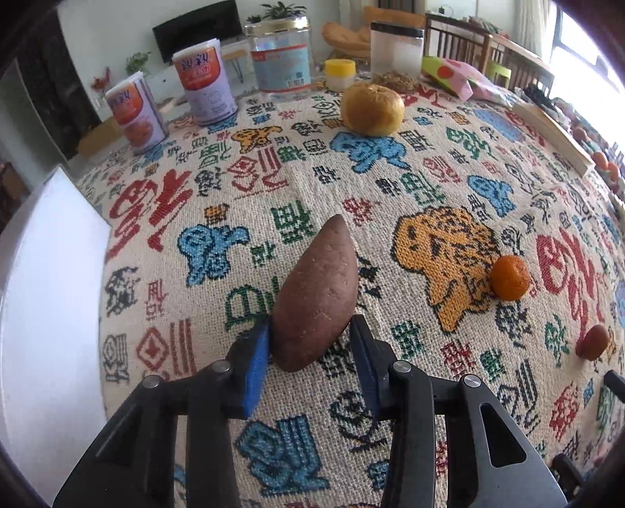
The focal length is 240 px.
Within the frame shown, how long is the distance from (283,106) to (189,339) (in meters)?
0.294

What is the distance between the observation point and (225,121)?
0.896ft

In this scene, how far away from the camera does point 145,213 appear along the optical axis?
0.197m

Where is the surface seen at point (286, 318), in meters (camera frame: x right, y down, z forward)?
(-0.010, 0.027, 0.105)

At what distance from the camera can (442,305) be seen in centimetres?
12.9

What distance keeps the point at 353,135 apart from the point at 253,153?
104 mm

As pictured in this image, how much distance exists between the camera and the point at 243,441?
10.1 centimetres

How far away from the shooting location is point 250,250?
0.163m

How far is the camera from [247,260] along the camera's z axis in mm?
159

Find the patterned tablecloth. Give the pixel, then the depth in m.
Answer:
(242,203), 0.186 m

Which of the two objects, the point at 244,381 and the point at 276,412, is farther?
the point at 276,412

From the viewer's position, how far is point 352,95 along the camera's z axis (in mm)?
189

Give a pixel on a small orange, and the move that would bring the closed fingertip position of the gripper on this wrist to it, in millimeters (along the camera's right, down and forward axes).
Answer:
(510,278), offset (126, -23, -18)

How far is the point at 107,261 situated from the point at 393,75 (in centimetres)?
44.1

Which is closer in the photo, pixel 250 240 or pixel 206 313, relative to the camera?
pixel 206 313

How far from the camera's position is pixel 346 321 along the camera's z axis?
11.1 cm

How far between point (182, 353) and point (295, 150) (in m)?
0.197

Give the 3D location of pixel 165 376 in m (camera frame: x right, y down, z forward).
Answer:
(-0.092, 0.075, 0.121)

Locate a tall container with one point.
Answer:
[397, 51]

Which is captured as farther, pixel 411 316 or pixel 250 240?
pixel 250 240

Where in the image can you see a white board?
[51, 274]

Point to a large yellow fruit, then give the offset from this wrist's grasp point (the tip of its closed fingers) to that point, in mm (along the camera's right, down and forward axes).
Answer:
(372, 110), offset (58, -171, 55)

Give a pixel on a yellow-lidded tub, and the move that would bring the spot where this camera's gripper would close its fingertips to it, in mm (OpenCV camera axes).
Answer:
[341,73], offset (45, -297, 136)
